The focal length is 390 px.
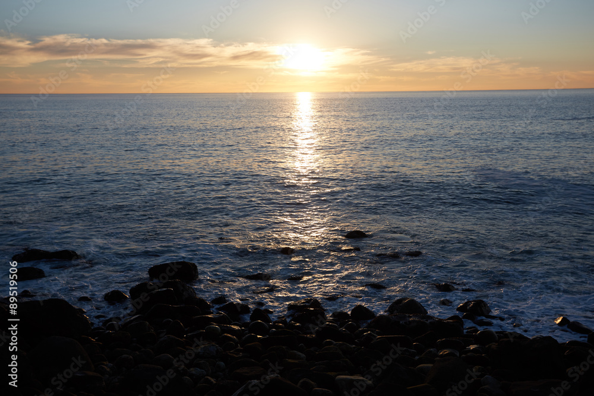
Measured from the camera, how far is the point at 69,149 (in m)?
51.3

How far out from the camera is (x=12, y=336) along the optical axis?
33.3 feet

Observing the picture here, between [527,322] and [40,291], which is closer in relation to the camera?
[527,322]

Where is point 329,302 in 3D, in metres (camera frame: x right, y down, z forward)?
(1.19, 3.78, 14.17)

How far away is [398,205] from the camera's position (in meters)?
26.5

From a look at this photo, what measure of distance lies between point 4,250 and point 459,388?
794 inches

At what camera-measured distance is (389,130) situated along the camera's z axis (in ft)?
251

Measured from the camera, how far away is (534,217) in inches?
918

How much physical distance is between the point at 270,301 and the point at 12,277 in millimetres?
10615

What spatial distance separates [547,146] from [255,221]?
45831 millimetres

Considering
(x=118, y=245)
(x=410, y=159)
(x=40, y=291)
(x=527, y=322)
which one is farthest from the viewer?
(x=410, y=159)

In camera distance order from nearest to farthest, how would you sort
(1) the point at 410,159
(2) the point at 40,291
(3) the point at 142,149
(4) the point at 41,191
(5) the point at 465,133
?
(2) the point at 40,291 → (4) the point at 41,191 → (1) the point at 410,159 → (3) the point at 142,149 → (5) the point at 465,133

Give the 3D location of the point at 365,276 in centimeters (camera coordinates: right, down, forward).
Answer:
(282, 328, 1625)

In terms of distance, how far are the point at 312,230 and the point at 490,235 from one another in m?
9.42

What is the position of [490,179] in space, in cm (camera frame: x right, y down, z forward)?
(1657, -163, 3359)

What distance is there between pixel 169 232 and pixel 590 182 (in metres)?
31.9

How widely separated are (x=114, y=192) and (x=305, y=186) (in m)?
15.2

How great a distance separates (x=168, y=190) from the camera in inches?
1230

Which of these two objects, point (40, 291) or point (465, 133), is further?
point (465, 133)

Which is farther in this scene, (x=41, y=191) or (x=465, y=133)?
(x=465, y=133)

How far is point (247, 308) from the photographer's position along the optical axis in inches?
526

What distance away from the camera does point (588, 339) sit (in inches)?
439

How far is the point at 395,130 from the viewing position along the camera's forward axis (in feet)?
253
